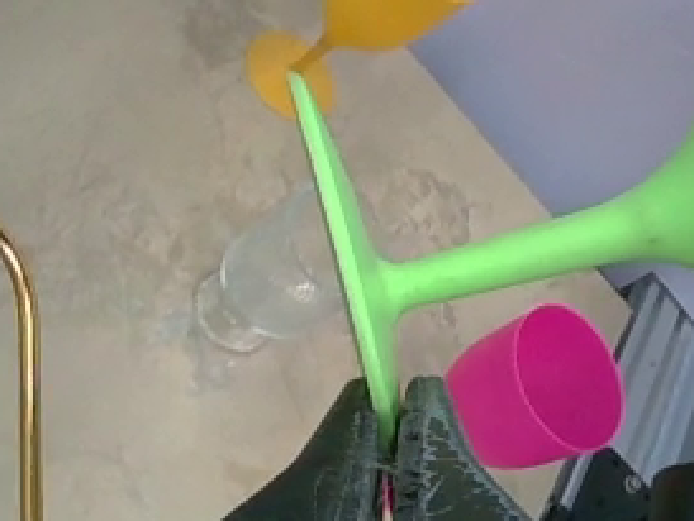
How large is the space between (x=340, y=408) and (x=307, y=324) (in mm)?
441

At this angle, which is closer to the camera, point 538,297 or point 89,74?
point 89,74

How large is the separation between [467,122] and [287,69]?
18.2 centimetres

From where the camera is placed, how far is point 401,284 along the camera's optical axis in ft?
0.558

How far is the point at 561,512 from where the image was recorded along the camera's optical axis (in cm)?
70.8

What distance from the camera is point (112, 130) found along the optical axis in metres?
0.619

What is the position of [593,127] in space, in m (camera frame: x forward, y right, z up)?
(0.814, 0.209, 0.112)

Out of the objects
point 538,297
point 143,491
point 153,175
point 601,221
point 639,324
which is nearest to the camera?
point 601,221

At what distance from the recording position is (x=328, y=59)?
75.4cm

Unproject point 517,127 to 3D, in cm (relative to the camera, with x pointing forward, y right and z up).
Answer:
(85.0, 15.0, 11.6)

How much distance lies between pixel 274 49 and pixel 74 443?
326 millimetres

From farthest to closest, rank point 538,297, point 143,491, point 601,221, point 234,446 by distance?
point 538,297
point 234,446
point 143,491
point 601,221

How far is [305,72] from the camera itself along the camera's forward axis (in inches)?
28.66

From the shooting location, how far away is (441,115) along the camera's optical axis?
81.1 centimetres

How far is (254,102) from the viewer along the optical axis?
2.285ft

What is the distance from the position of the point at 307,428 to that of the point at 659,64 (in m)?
0.396

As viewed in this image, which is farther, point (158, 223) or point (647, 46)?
point (647, 46)

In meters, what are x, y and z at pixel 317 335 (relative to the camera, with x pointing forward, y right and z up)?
(0.650, -0.018, -0.048)

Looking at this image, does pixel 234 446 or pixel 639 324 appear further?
pixel 639 324

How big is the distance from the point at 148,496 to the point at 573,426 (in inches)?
9.24

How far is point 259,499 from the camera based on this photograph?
0.098 metres

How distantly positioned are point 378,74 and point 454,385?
0.321 metres

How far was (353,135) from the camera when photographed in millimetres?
741
